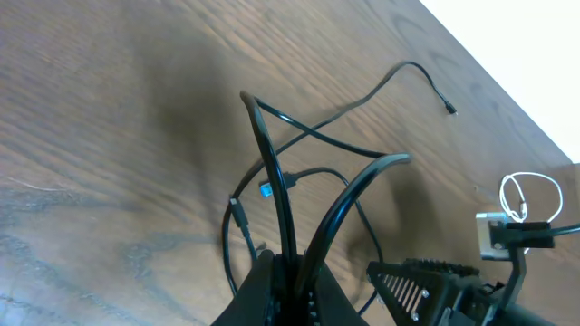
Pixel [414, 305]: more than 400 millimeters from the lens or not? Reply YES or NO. NO
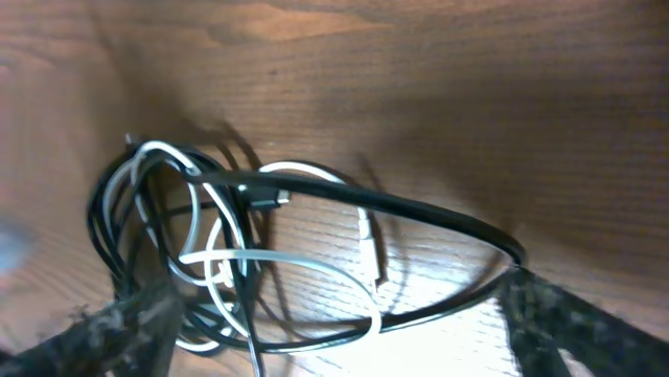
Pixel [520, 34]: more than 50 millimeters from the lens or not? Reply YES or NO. YES
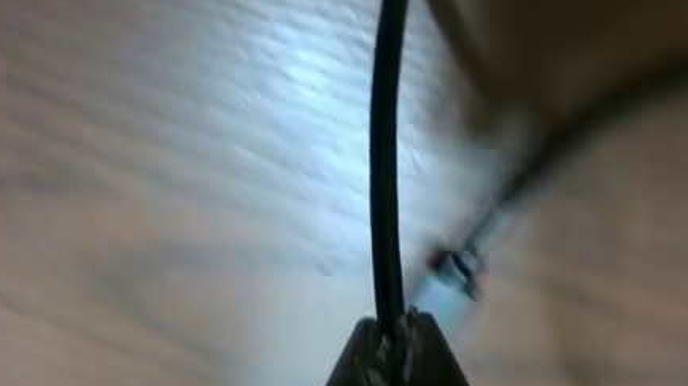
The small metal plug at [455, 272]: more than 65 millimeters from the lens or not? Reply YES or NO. YES
